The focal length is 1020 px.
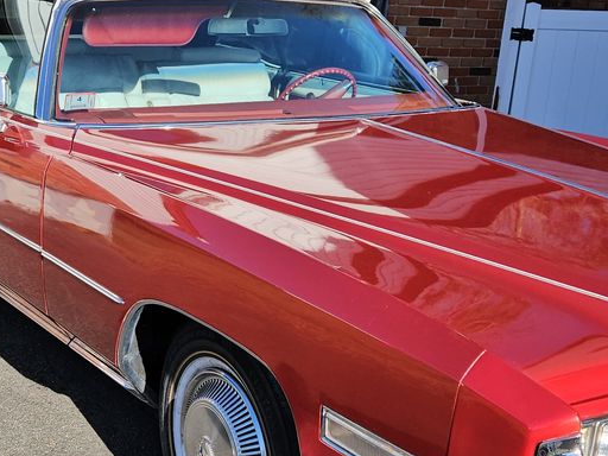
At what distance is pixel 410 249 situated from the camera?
2499mm

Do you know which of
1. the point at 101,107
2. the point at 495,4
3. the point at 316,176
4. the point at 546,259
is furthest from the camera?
the point at 495,4

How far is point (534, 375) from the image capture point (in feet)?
6.52

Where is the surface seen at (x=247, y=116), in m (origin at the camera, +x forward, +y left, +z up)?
(3.67, 0.20, 0.39)

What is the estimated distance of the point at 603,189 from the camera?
2976 millimetres

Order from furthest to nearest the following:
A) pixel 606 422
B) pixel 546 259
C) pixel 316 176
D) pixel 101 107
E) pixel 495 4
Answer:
1. pixel 495 4
2. pixel 101 107
3. pixel 316 176
4. pixel 546 259
5. pixel 606 422

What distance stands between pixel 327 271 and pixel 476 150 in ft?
3.75

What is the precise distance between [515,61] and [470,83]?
1.29 feet

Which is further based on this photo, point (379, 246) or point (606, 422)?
point (379, 246)

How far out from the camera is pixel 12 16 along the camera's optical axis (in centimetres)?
407

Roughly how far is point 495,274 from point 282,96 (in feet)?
5.76

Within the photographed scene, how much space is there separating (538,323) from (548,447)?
0.36 metres

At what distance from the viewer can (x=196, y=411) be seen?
2897mm

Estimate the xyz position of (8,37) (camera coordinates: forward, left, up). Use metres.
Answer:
(4.08, 1.12, 0.73)

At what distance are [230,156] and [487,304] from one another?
1213mm

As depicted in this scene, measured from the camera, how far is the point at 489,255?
7.99ft

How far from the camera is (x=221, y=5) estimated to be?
154 inches

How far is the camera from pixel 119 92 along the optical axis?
12.1ft

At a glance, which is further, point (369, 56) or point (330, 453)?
point (369, 56)

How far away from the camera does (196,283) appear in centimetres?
270

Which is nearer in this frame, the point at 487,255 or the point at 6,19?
the point at 487,255

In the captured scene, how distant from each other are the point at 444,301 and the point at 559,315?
0.84ft

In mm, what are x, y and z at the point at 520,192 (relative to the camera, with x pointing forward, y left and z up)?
(2896, -621, 102)
